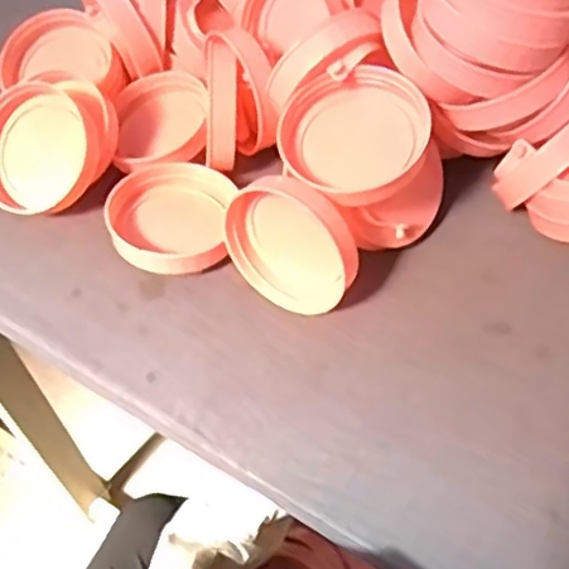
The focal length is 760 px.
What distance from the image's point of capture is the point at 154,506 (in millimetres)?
692

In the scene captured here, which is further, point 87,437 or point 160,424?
point 87,437

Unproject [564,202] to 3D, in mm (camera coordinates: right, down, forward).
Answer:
(190, -56, 516)

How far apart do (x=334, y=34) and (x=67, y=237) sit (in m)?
0.251

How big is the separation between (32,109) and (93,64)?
3.84 inches

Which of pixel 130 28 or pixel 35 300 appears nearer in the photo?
pixel 35 300

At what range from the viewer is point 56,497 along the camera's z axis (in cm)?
128.8

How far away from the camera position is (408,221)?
1.797 feet

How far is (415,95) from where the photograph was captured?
1.641 feet

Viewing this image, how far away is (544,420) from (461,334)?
0.254 feet

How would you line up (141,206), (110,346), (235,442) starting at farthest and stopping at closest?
(141,206)
(110,346)
(235,442)

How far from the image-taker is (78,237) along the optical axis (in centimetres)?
58.6

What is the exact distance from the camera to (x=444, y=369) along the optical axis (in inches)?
19.82

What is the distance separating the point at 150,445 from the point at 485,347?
86.3cm

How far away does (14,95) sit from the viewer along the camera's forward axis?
60.6 cm

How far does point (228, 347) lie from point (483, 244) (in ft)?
0.664

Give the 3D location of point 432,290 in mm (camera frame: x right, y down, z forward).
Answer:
(104, 5, 537)

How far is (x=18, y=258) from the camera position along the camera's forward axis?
0.598m

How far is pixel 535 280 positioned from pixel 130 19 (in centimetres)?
39.2

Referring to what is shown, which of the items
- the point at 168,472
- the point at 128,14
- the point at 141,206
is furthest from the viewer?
the point at 168,472

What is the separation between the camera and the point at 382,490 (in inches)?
18.05

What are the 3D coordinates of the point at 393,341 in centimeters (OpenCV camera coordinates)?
(7.4, 3.9, 51.6)

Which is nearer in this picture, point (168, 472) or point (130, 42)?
point (130, 42)
